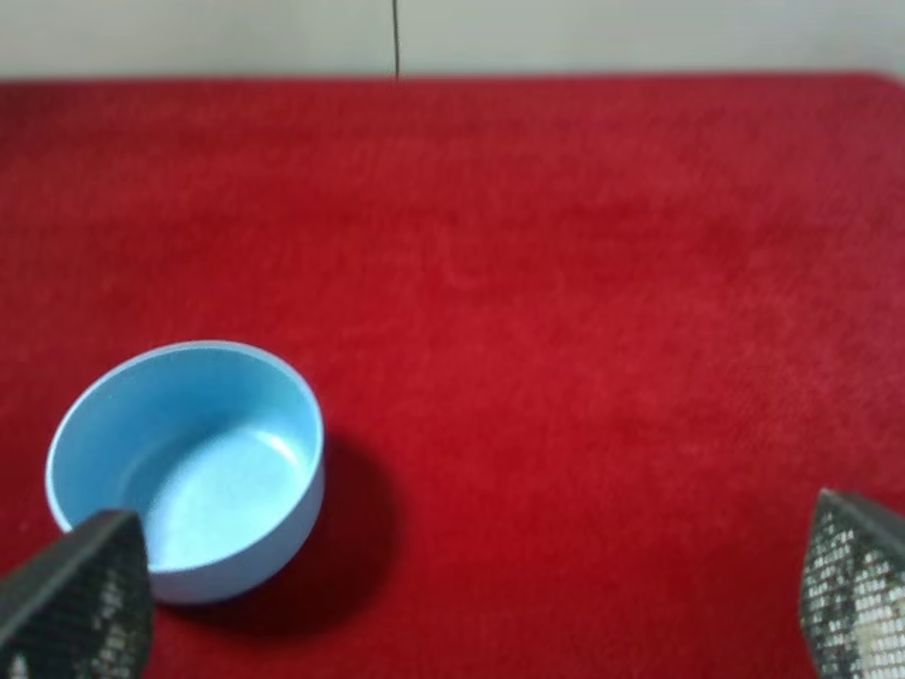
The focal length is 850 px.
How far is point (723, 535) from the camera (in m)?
0.407
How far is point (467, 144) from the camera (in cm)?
59.6
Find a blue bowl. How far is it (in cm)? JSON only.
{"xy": [200, 434], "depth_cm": 43.0}
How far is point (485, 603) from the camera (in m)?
0.383
